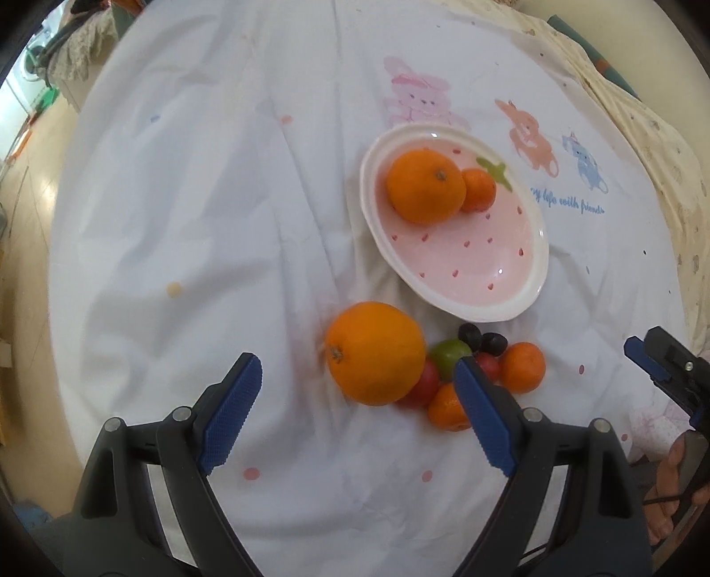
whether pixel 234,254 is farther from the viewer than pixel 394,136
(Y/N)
N
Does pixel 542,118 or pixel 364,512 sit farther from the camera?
Pixel 542,118, by depth.
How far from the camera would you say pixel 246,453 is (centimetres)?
It's roughly 13.3 cm from the lens.
